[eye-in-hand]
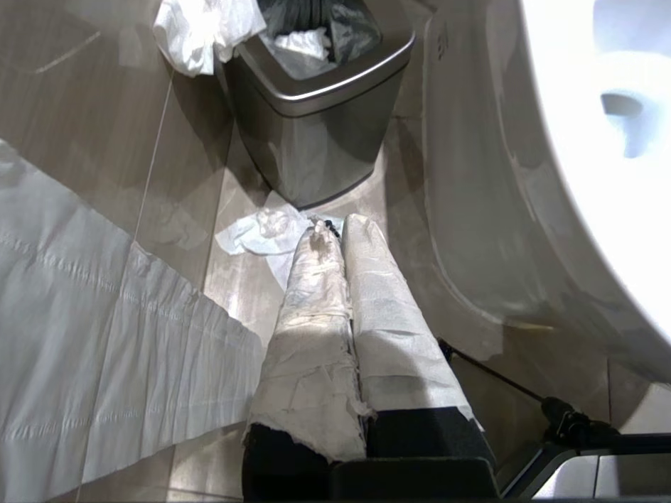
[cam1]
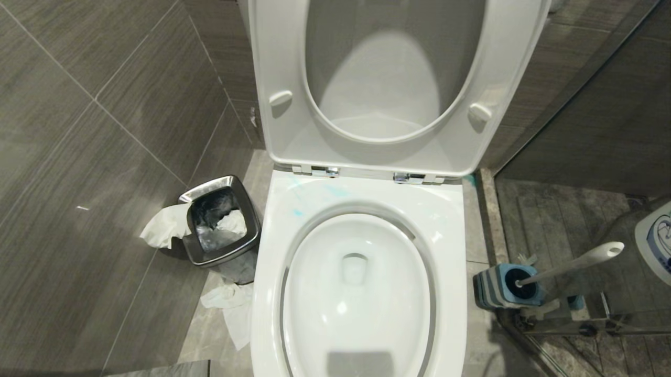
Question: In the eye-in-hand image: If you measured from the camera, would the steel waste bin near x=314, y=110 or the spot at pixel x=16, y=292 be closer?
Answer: spot at pixel x=16, y=292

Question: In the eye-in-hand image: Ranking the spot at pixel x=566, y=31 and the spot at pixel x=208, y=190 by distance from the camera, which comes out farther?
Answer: spot at pixel x=208, y=190

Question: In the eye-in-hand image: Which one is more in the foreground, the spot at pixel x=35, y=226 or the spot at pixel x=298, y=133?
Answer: spot at pixel x=35, y=226

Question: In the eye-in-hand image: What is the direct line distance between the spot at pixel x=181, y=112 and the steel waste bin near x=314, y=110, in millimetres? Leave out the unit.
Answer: 167

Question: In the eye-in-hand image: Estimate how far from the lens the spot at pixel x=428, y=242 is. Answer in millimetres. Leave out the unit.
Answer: 766

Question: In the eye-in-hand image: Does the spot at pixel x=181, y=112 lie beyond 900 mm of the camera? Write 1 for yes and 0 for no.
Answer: 0

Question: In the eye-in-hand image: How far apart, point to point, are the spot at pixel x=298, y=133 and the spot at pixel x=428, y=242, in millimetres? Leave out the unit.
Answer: 321

